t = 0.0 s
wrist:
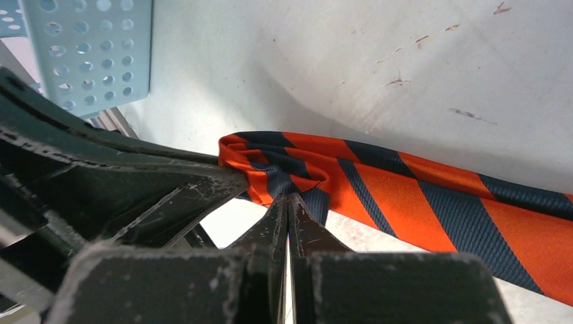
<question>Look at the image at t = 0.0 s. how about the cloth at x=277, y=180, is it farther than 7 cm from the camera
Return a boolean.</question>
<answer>True</answer>
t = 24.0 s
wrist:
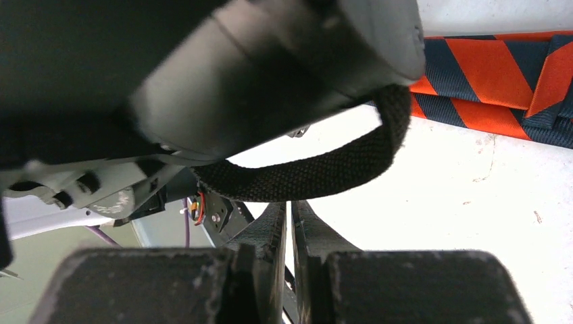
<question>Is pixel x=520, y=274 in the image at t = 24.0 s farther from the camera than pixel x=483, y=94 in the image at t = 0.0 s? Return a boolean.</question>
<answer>True</answer>
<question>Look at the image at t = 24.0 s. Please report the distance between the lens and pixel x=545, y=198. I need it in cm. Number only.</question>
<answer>16.5</answer>
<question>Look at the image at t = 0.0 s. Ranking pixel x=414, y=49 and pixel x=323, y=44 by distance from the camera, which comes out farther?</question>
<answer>pixel x=323, y=44</answer>
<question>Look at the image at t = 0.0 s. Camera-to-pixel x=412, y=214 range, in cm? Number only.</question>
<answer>13.3</answer>
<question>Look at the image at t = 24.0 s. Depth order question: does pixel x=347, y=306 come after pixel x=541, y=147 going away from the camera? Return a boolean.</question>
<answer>False</answer>
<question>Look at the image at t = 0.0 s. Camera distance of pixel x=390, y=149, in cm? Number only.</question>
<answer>14.4</answer>
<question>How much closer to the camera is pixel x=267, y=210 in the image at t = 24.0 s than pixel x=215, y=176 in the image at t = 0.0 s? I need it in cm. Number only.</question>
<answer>4.6</answer>
